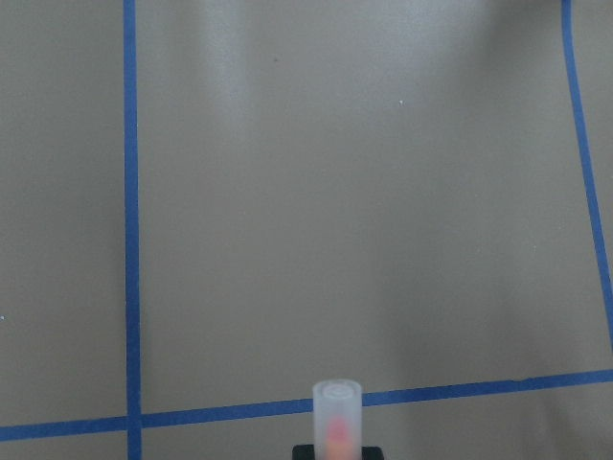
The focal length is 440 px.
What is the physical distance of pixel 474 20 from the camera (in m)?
0.41

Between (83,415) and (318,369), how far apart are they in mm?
177

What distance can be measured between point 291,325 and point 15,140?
260 millimetres

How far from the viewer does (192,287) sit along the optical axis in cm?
34.7

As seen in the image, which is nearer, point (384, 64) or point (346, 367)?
point (346, 367)

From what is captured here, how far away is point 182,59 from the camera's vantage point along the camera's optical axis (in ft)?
1.22

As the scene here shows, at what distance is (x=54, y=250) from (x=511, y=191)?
1.248ft

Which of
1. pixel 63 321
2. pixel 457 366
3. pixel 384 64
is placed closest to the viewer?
pixel 63 321

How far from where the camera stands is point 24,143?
1.136ft

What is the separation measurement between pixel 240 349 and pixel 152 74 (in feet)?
0.77

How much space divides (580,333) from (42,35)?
0.52 metres

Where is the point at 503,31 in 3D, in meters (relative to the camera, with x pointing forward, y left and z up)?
(0.412, -0.183, 0.187)

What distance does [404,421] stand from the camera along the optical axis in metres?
0.35

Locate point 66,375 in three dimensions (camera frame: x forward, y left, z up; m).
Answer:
(0.328, 0.177, -0.106)

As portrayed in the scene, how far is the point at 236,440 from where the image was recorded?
336 mm

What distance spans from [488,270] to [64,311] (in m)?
0.34

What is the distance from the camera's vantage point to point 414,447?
1.154 ft

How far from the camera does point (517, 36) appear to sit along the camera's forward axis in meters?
0.41

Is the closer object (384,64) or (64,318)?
(64,318)

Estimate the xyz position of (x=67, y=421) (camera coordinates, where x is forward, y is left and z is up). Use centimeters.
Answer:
(32.4, 17.5, -13.8)

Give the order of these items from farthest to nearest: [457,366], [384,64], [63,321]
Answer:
[384,64], [457,366], [63,321]

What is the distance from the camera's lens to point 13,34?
0.36 m

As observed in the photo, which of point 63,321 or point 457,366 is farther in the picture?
point 457,366
